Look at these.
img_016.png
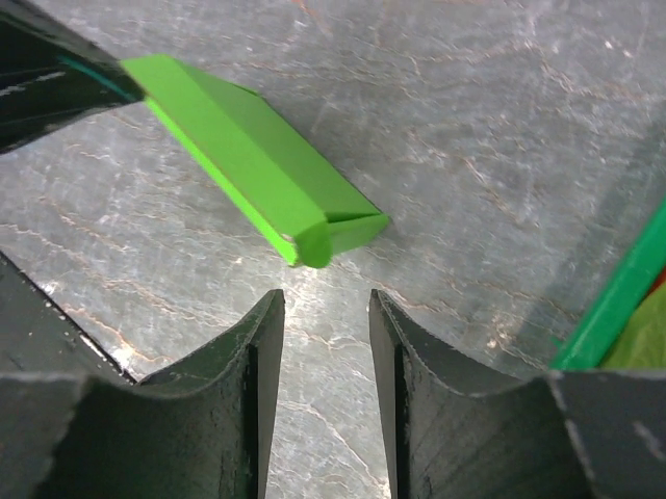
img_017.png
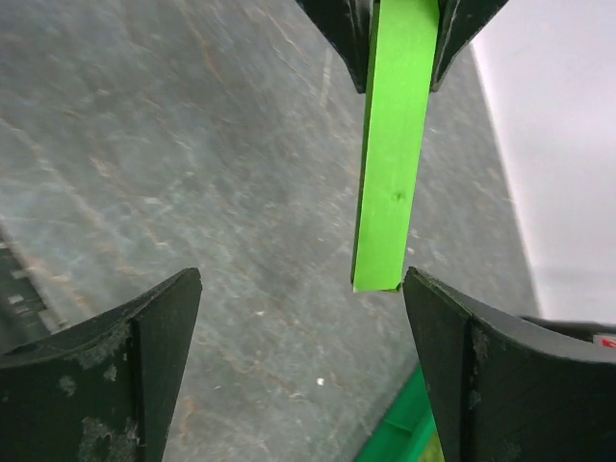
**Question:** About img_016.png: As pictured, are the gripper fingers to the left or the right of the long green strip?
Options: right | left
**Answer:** left

